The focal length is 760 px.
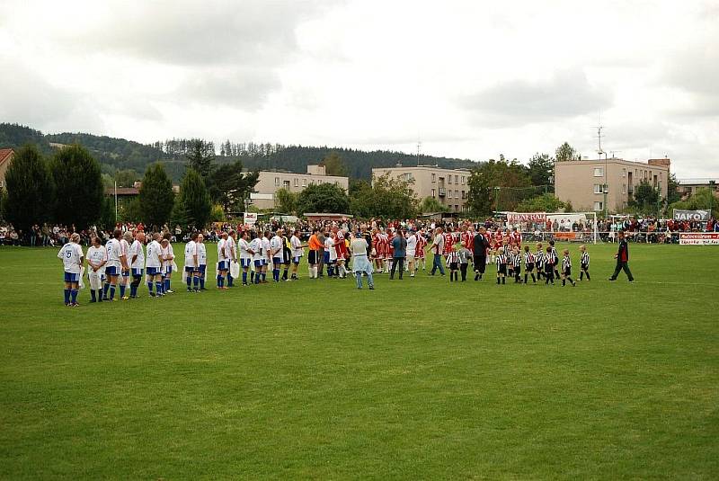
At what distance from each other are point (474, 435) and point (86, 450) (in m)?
4.08

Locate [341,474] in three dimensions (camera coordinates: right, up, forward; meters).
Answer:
(-0.16, -2.18, 7.09)

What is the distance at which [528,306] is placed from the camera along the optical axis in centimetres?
1925

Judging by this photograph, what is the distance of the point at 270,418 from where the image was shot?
8906 millimetres

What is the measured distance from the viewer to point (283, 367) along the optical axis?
11.7 m

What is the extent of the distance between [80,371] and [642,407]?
7978mm

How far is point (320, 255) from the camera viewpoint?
29.8 metres

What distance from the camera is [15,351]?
13.2 meters

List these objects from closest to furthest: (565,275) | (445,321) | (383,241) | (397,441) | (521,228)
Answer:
(397,441) < (445,321) < (565,275) < (383,241) < (521,228)

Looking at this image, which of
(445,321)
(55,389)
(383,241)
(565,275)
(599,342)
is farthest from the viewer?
(383,241)

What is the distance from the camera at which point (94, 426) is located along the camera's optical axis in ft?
28.3

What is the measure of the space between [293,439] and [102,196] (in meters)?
57.7

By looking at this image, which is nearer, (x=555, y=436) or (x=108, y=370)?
(x=555, y=436)

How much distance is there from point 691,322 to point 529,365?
20.7 ft

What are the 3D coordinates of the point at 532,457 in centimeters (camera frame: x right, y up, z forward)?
(171, -215, 751)

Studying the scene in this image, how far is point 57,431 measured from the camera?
8469 millimetres

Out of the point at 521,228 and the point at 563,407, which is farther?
the point at 521,228

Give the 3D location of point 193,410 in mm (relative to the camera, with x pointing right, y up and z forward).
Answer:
(-2027, -2077, 9266)

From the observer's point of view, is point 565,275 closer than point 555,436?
No

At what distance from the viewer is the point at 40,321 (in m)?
16.9

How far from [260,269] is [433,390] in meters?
17.7

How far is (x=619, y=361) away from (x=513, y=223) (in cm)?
5417

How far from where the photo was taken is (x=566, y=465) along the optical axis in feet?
23.9
